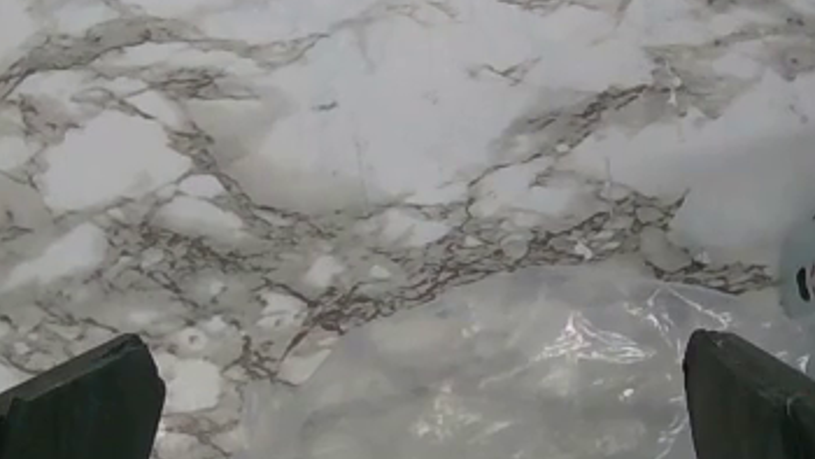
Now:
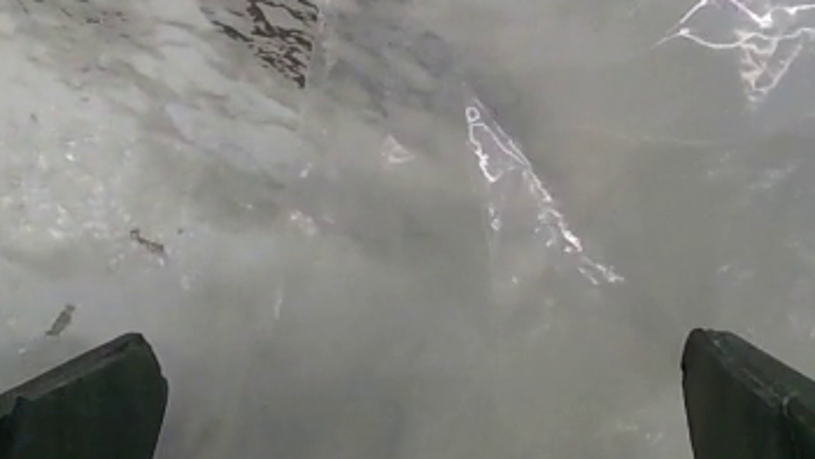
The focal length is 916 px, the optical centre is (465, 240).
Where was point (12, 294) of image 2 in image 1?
out of view
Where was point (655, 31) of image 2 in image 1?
[439, 447]
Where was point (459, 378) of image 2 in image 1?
out of view
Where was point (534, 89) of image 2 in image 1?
out of view
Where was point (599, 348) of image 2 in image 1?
out of view
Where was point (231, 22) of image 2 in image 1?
out of view
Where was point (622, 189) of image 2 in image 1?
out of view
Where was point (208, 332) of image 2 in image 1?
out of view
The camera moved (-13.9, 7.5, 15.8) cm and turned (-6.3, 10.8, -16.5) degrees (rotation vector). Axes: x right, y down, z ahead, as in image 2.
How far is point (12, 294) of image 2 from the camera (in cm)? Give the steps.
Same point in image 1: out of view, so can't triangulate
Estimated depth ≈ 15.4 cm
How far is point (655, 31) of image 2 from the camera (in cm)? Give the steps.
Same point in image 1: (439, 447)
Lens distortion: small
With the camera's turn undone = (439, 447) rotated by (6.3, -10.8, 16.5) degrees = (223, 308)
Parallax in x = 223 - 655 = -432 px
Pixels from centre = 223 - 465 = -242 px
Depth = (focal length · move right - pixels from centre · move ahead) / parallax = (916 · (-13.9) - (-242) · 15.8) / (-432) = (-12732.4 - (-3823.6)) / (-432) = -8908.8 / (-432) = 20.6 cm
